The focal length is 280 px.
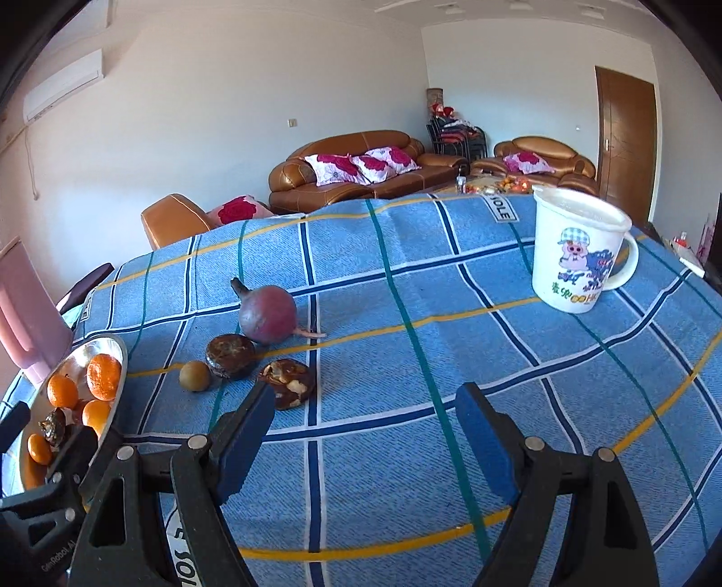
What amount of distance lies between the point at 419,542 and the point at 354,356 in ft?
0.449

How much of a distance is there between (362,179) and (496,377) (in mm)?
2359

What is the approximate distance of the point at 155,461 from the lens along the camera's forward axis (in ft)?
0.193

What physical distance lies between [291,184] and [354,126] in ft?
4.198

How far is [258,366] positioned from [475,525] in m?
0.189

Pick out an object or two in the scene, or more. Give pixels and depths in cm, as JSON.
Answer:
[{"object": "white cartoon mug", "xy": [578, 253], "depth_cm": 17.0}, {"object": "small yellow-brown round fruit", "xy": [195, 374], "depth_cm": 18.6}, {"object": "purple radish-like bulb", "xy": [267, 314], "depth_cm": 20.3}]

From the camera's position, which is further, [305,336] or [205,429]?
[305,336]

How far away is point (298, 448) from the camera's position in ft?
0.489

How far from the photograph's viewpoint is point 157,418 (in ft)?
0.553

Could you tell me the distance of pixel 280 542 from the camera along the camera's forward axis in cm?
10.1

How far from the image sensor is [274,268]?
28.6 cm

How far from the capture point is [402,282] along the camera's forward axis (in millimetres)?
276

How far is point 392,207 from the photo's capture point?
0.973ft

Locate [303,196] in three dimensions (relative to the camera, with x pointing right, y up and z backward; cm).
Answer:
(-48.4, 91.5, -204.3)

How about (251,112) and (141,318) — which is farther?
(251,112)

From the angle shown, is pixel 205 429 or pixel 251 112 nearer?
pixel 205 429

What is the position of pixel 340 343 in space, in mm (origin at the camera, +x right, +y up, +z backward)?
(-19, -26, -220)

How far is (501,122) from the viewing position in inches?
112.91
